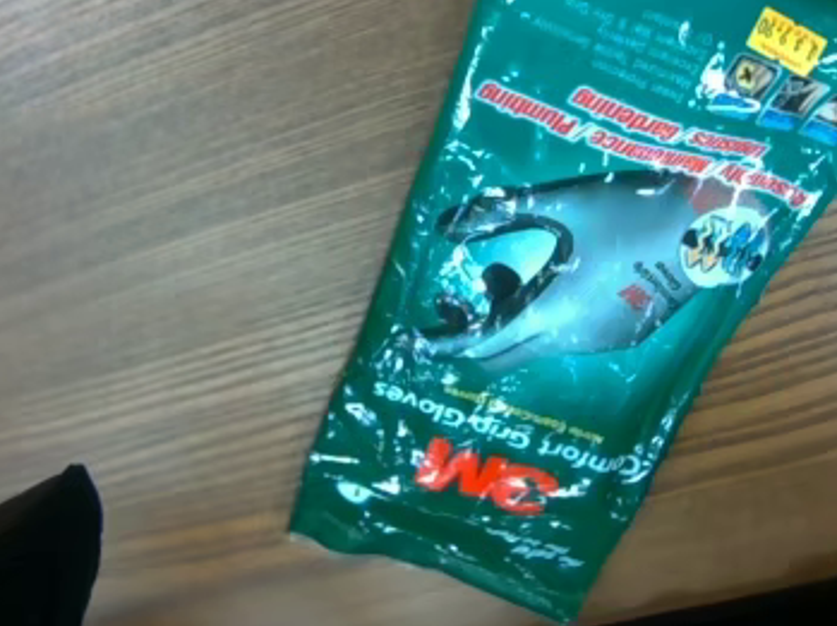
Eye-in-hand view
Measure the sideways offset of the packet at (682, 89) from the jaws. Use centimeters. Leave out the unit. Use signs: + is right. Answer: +6.2
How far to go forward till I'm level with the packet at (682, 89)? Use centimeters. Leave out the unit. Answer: 16.1
